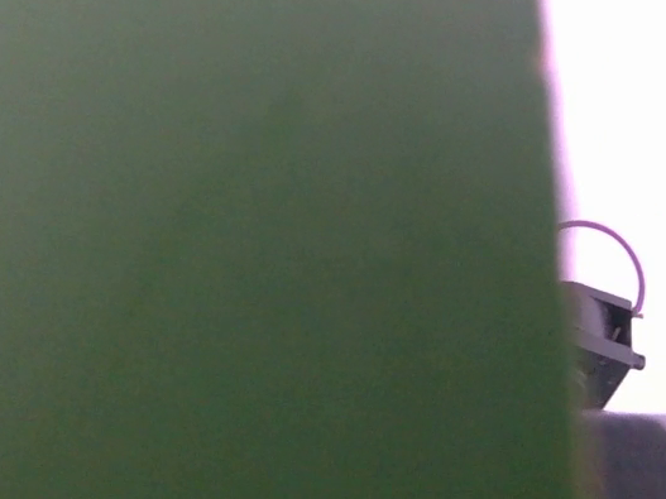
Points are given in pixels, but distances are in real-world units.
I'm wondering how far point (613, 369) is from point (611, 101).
approximately 32.2 cm
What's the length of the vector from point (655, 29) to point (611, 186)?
approximately 17.0 cm
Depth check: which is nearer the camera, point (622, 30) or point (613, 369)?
point (613, 369)
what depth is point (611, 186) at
approximately 59.6 cm
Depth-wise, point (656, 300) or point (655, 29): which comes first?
point (655, 29)
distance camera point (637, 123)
approximately 54.9 cm
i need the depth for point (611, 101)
approximately 54.8 cm
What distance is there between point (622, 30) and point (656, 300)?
approximately 32.8 cm
